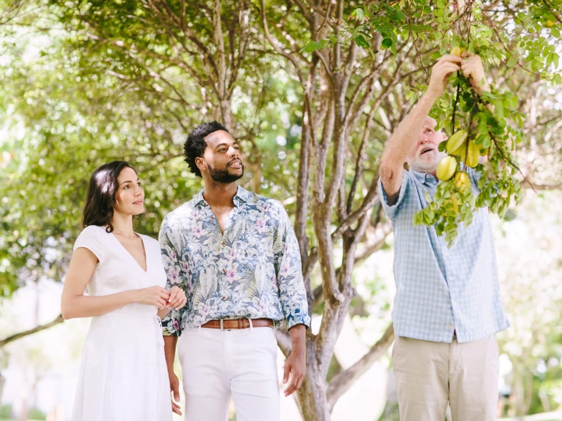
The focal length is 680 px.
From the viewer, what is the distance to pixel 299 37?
710cm

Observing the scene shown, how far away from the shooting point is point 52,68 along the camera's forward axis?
870cm

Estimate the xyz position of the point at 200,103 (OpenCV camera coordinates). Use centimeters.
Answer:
(-105, -140, 884)

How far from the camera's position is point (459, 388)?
10.4 feet

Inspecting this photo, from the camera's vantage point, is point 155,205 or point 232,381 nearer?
point 232,381

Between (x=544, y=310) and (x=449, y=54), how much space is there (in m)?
14.7

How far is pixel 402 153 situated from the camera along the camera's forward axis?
120 inches

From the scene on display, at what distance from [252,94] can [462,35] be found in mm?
5770

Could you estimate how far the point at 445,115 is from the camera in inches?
111

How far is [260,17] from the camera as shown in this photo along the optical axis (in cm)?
620

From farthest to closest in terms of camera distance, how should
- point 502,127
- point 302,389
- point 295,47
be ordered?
point 295,47 → point 302,389 → point 502,127

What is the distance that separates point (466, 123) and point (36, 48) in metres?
8.19

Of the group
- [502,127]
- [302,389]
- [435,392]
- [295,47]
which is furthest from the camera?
[295,47]

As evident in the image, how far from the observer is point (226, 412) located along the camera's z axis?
12.0 feet

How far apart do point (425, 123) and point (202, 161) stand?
1298mm

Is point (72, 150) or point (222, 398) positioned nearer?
point (222, 398)

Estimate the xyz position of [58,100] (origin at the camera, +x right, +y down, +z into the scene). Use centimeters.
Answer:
(-279, -138, 848)

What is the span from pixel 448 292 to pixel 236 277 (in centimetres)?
111

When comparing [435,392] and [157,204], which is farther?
[157,204]

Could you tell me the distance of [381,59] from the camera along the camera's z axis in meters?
5.47

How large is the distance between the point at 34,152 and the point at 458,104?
677cm

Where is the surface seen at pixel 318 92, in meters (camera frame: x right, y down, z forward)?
(0.41, -1.30, 7.48)

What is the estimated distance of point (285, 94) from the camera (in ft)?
28.2
